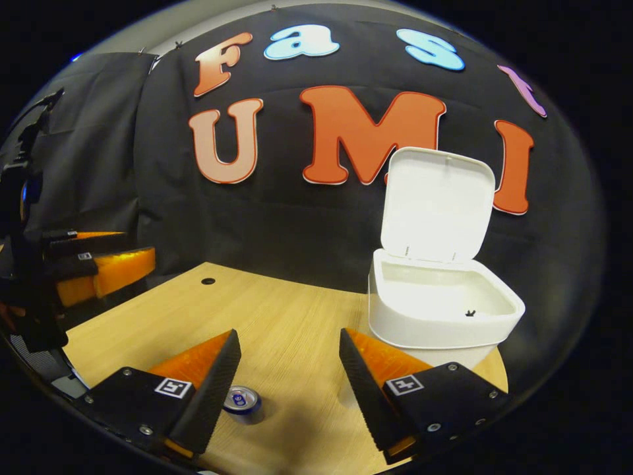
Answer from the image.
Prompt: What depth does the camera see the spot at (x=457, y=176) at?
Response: 29.1 cm

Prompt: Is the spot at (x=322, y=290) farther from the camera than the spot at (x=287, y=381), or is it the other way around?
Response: the spot at (x=322, y=290)

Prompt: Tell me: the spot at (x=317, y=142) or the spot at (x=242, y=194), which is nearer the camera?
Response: the spot at (x=317, y=142)

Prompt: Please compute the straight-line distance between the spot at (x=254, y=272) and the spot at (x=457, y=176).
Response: 69.6 cm

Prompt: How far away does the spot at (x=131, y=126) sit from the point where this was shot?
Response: 39.8 cm

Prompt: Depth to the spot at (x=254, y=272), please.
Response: 73.2 cm

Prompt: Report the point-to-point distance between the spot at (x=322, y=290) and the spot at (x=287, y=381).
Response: 37.7 cm

